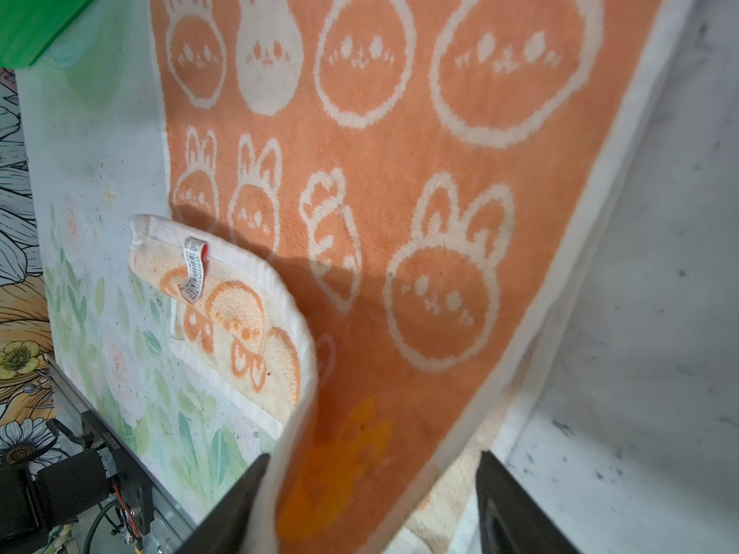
Between the point at 125,249 and the point at 417,265, which is further from where the shot was taken?
point at 125,249
Between the point at 202,23 and the point at 309,73, which is further from where the shot was taken?
point at 202,23
Between the point at 101,469 and the point at 472,507, which is further from where the shot was taken?
point at 101,469
What distance separates the point at 97,309 from the camera (mm)? A rough figure will do. Digits only.
374
Taking depth into account, what's the distance between the point at 125,249 and the point at 101,469 (mm)? A rough figure will do. Digits only.
260
Distance from the point at 309,73 to the point at 472,507 (mm)? A rough figure will do. Digits only.
192
